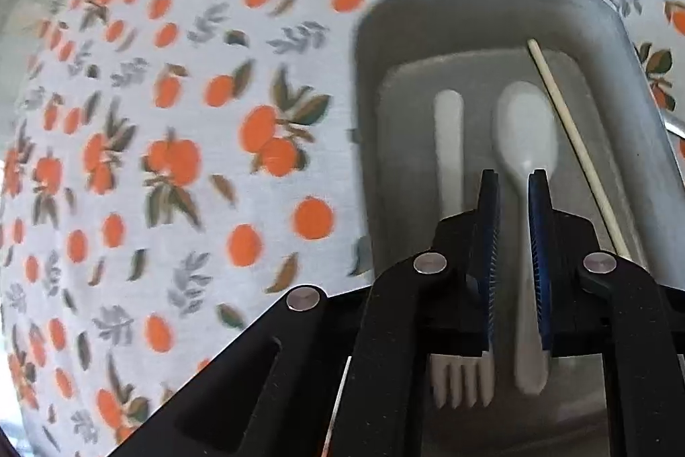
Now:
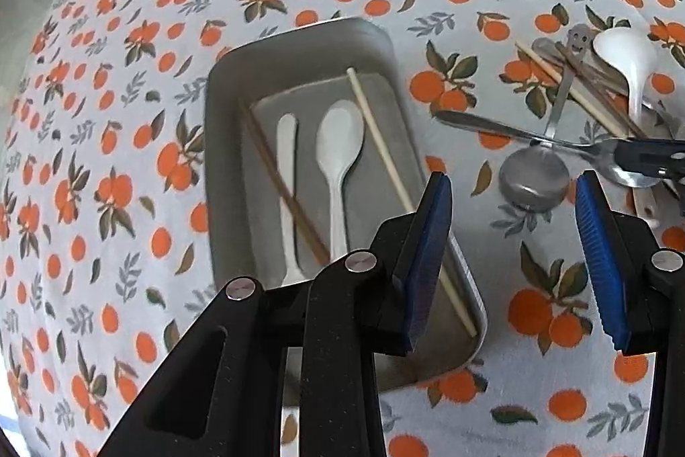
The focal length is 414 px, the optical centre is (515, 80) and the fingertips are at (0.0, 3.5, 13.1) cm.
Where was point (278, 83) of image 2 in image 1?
[434, 47]
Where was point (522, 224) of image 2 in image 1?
out of view
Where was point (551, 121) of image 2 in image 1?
out of view
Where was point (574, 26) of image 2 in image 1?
out of view
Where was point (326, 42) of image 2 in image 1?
[521, 4]
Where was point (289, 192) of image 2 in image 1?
[456, 196]
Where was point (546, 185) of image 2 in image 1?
out of view
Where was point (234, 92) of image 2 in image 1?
[378, 51]
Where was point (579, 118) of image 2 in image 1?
out of view
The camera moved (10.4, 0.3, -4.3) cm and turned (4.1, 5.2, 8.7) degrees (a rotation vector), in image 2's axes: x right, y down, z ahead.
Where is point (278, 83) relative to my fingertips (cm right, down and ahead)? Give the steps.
In image 1: (434, 47)
Lens distortion: too large to triangulate
Depth by eye ≈ 25.7 cm
Right of the camera ≈ -16.7 cm
Down from the camera ≈ 0.2 cm
From the fingertips = (right, down, depth) - fingertips = (-16.7, 0.2, 25.7) - (0.0, 3.5, 13.1) = (-16.7, -3.3, 12.6) cm
Between the fingers? no
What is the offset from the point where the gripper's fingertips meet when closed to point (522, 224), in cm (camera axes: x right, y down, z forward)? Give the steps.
In image 1: out of view, so can't triangulate
Depth by eye ≈ 23.7 cm
Right of the camera ≈ 0.5 cm
Down from the camera ≈ 8.6 cm
From the fingertips = (right, down, depth) - fingertips = (0.5, 8.6, 23.7) - (0.0, 3.5, 13.1) = (0.5, 5.1, 10.6) cm
Between the fingers? no
